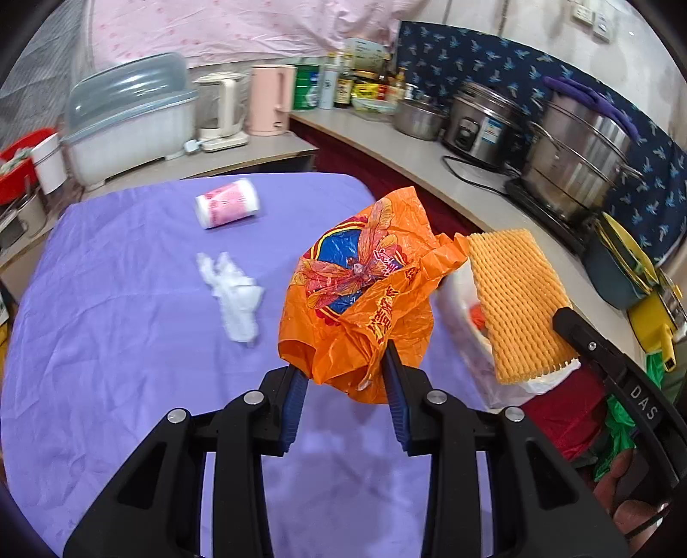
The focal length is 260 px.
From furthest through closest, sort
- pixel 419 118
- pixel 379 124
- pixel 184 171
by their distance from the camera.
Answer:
1. pixel 379 124
2. pixel 419 118
3. pixel 184 171

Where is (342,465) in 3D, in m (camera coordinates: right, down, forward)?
(-0.002, 0.166, 0.193)

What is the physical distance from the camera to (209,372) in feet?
0.73

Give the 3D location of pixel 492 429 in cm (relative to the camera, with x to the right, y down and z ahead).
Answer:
(4.5, 4.6, 6.1)

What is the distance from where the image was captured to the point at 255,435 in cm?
6.3

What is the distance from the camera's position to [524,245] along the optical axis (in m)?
0.16

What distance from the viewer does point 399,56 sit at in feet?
3.03

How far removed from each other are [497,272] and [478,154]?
71.2 centimetres

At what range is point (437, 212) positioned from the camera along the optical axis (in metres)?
0.58

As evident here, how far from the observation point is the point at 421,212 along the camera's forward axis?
6.82 inches

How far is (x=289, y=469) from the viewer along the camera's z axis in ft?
0.59

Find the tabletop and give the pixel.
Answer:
(107, 344)

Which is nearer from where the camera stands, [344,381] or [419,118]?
[344,381]

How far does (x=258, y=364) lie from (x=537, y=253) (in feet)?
0.86

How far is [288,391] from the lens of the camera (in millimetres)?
83

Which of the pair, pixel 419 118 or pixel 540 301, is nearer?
pixel 540 301

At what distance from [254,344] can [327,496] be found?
168 millimetres

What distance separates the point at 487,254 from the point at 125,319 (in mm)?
383

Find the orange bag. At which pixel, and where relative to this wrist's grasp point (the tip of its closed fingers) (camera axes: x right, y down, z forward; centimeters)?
(365, 292), offset (1.0, -2.8, -0.7)
